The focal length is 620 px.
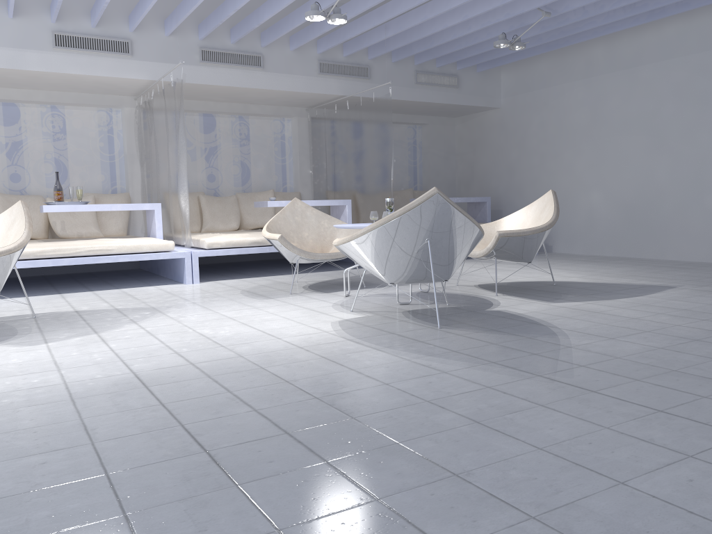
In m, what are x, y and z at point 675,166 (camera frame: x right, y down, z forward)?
(3.41, -1.07, 6.58)

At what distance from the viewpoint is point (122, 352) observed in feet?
9.62

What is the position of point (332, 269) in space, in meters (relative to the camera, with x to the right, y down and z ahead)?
(-0.25, 0.03, 6.62)

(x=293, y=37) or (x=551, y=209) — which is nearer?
(x=551, y=209)

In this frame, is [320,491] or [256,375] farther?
[256,375]

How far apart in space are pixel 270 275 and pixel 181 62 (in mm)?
2137

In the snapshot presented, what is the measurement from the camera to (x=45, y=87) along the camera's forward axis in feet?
21.4

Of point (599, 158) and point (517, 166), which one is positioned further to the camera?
point (517, 166)

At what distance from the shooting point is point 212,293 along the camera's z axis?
4933 mm

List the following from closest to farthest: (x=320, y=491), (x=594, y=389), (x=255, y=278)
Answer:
(x=320, y=491), (x=594, y=389), (x=255, y=278)

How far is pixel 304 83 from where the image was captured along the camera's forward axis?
715cm

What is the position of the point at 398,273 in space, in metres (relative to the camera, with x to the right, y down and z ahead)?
(0.25, 0.04, 3.53)

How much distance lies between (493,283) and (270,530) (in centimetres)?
409

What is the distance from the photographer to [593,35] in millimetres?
6812

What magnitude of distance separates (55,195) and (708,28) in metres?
6.62

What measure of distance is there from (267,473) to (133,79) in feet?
18.5

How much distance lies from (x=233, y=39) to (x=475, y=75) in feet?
11.4

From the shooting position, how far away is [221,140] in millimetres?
7912

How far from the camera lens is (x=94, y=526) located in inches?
51.6

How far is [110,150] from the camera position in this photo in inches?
285

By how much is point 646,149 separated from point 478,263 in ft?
7.38

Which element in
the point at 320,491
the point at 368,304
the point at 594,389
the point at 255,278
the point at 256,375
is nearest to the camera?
the point at 320,491

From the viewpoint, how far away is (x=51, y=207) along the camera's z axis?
570 cm
